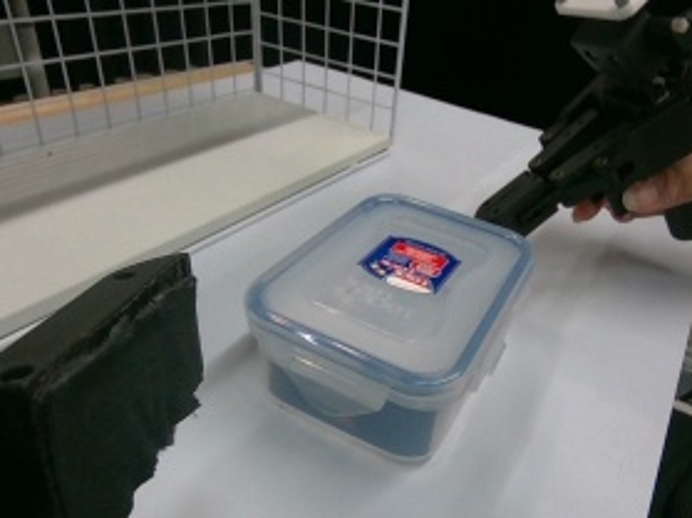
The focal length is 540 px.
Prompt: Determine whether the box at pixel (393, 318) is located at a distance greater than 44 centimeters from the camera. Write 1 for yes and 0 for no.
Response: 0

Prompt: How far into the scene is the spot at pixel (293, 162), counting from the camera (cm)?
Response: About 40 centimeters from the camera.

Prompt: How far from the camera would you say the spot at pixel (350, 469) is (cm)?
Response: About 20 centimeters.

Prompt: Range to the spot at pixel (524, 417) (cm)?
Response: Maybe 23 centimeters.

